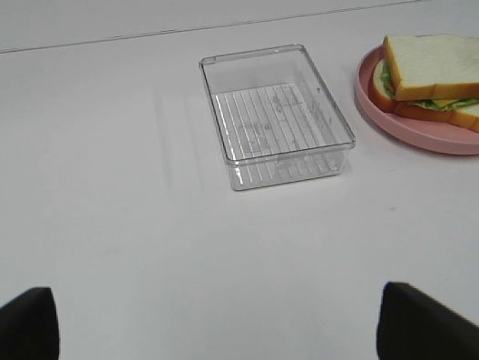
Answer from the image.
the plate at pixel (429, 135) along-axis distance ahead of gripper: 37.0 centimeters
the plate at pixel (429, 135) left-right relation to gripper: right
